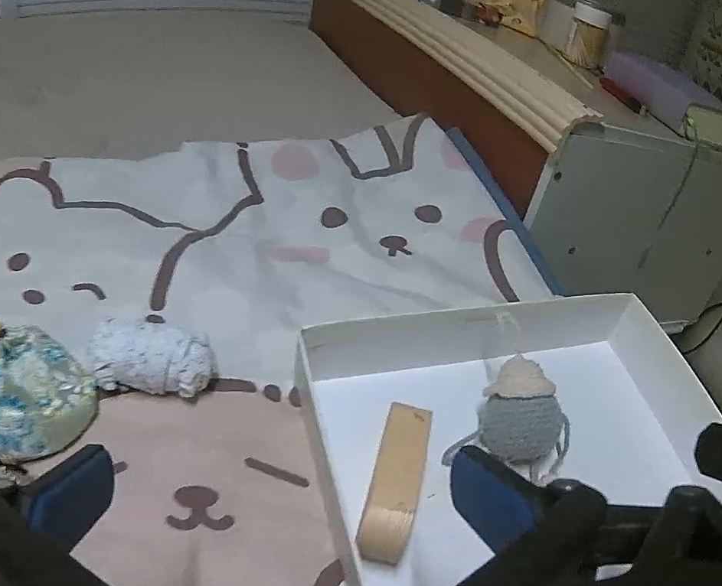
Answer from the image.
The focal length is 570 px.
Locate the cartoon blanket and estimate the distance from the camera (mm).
(207, 236), 456mm
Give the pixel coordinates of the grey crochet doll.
(517, 416)
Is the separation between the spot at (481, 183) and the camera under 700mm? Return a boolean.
True
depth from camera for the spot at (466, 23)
676mm
